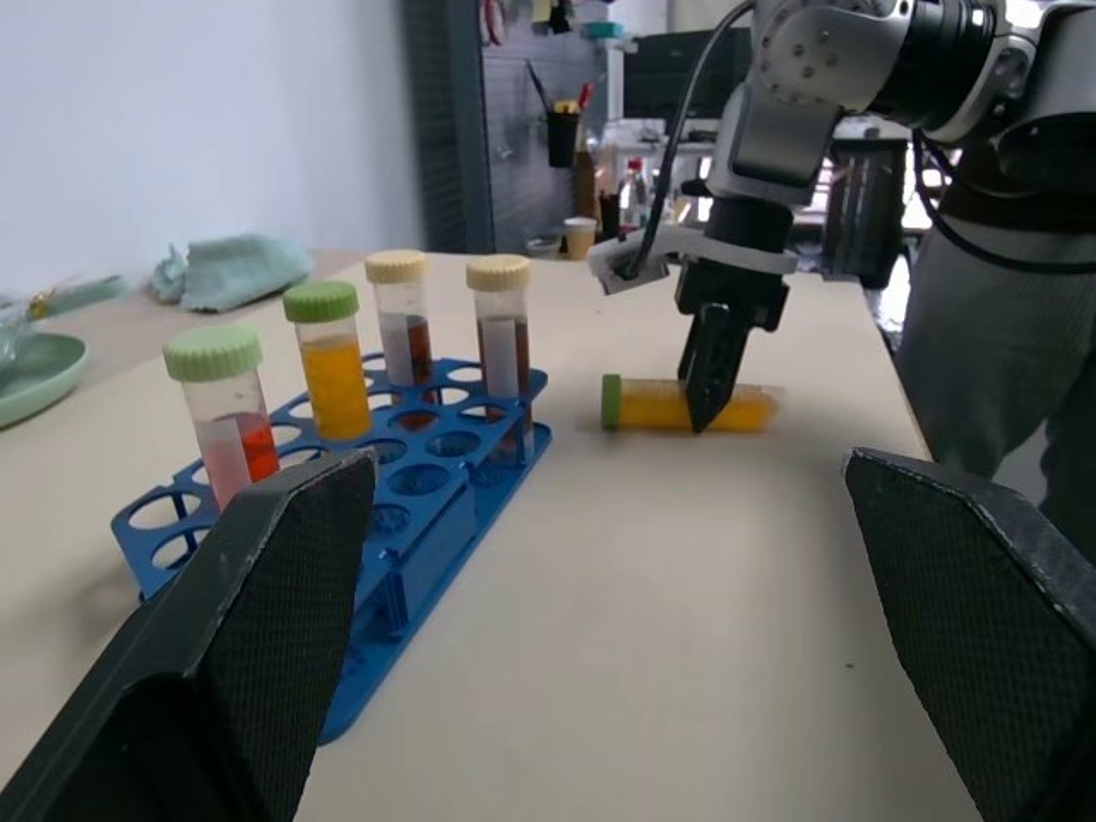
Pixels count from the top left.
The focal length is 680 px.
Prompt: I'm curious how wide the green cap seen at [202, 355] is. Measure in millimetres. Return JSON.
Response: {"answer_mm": 35}

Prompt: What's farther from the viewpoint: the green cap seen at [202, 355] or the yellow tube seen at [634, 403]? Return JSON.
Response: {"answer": "yellow tube"}

